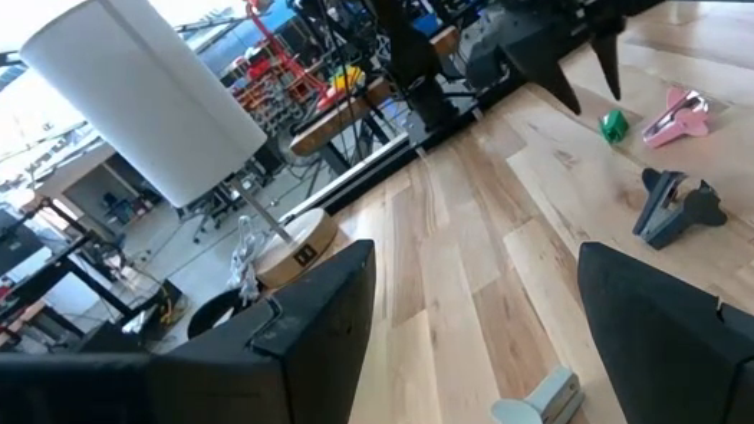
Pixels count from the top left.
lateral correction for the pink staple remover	18.7cm to the right.
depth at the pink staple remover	38.0cm.
